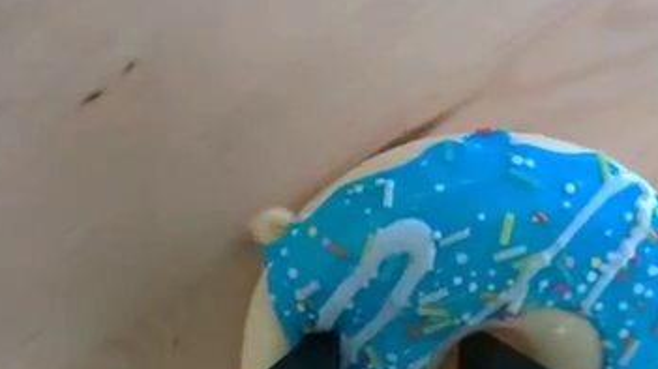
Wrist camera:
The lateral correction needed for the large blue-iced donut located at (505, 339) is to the right.
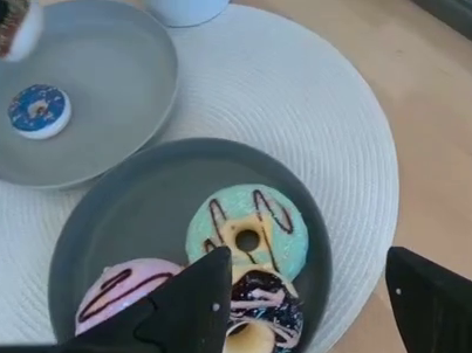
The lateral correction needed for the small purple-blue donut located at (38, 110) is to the left.
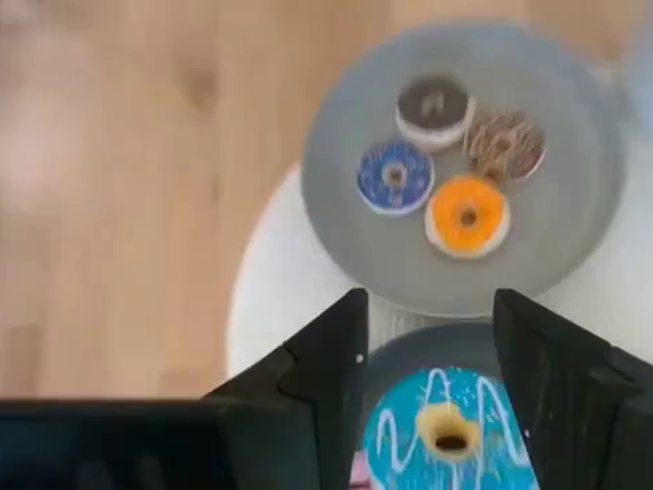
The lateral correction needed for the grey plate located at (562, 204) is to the right.
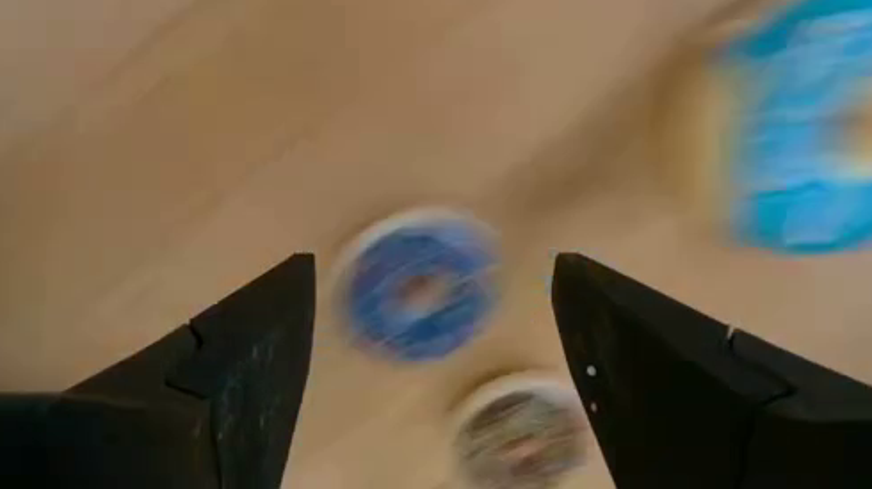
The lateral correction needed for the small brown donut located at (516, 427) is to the right.
